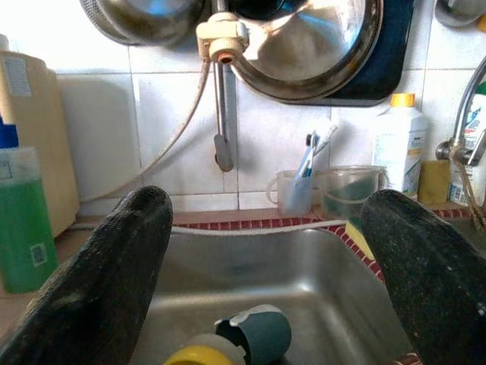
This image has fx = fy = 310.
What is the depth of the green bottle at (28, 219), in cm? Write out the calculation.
Physical size ~ 16.9 cm
Edge pixels: (28, 147), (28, 291)
Size in pixels = 291 - 147 = 144 px
Distance from the camera = focal length * physical size / size in pixels = 310 * 16.9 / 144 = 36.4 cm
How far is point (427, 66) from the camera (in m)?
0.60
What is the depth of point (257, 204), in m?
0.62
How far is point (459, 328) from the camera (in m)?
0.06
